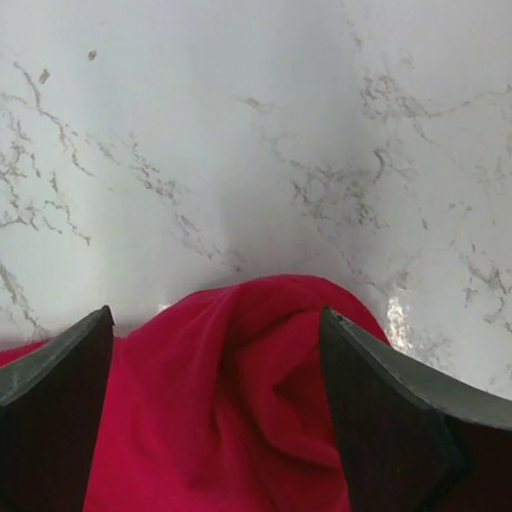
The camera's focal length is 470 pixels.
the red cloth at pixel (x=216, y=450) depth estimate	0.15 meters
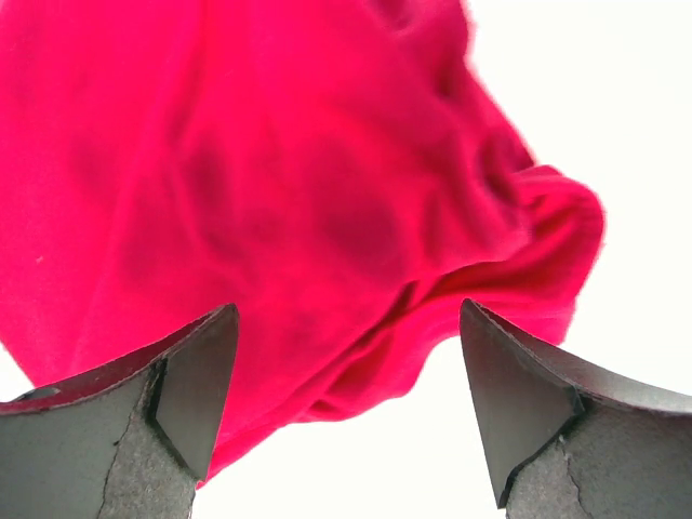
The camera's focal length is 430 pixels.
the red cloth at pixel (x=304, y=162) depth estimate	0.16 meters
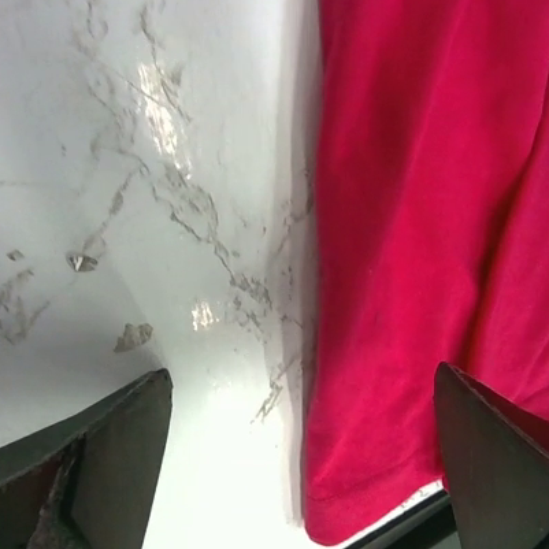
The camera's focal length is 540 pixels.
the red cloth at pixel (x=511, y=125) depth estimate	0.17 meters
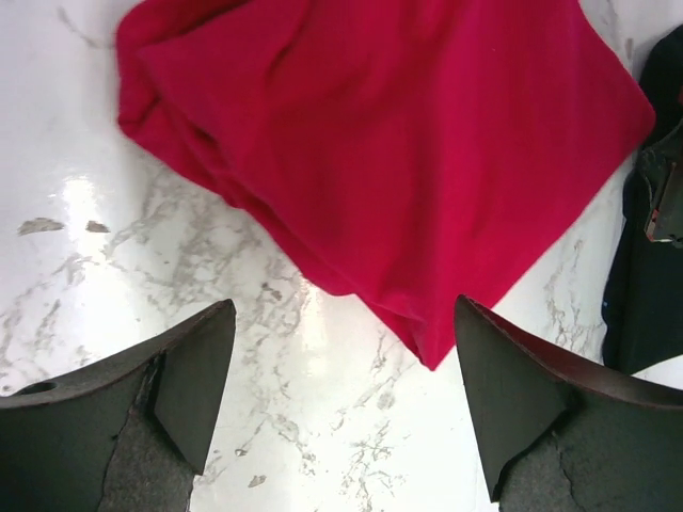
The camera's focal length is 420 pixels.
the red cloth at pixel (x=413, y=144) depth estimate	0.20 meters
